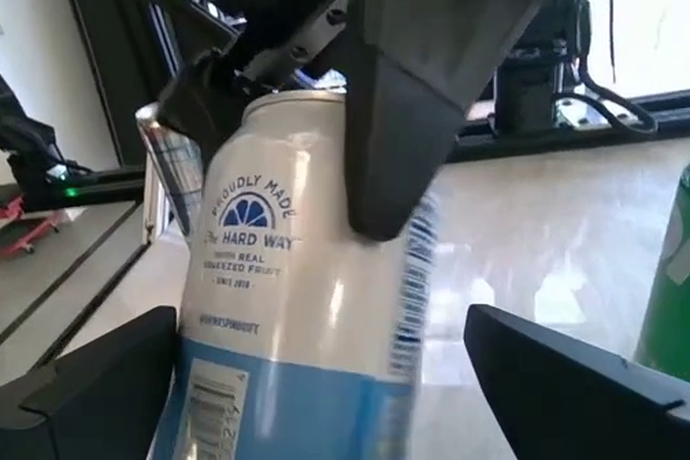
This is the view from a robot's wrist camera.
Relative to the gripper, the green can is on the right.
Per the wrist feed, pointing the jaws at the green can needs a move down.
